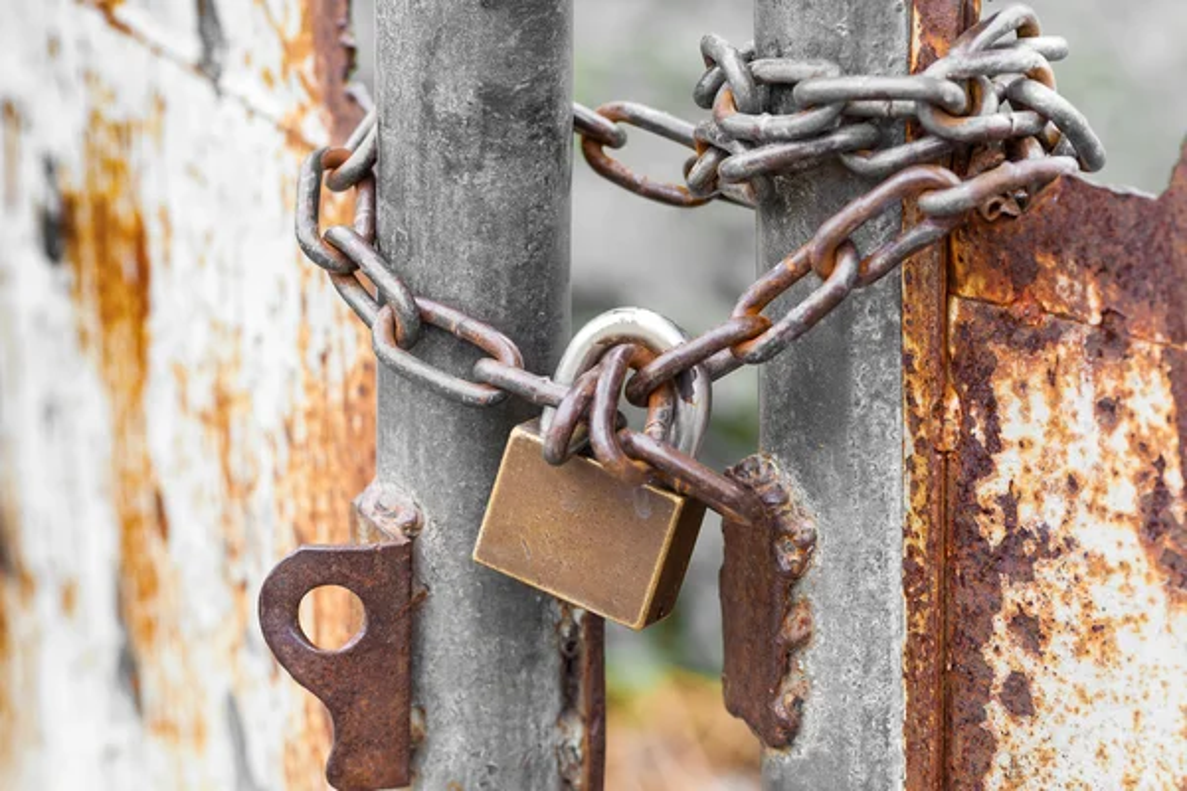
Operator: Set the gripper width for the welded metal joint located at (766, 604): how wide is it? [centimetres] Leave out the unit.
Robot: 2.3
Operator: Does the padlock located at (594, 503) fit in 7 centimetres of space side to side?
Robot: yep
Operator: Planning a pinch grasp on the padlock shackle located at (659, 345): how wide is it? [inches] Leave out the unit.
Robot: 1.6
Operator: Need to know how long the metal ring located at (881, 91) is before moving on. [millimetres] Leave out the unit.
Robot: 39
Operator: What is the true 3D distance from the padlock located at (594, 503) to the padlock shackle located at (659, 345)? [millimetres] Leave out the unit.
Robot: 46
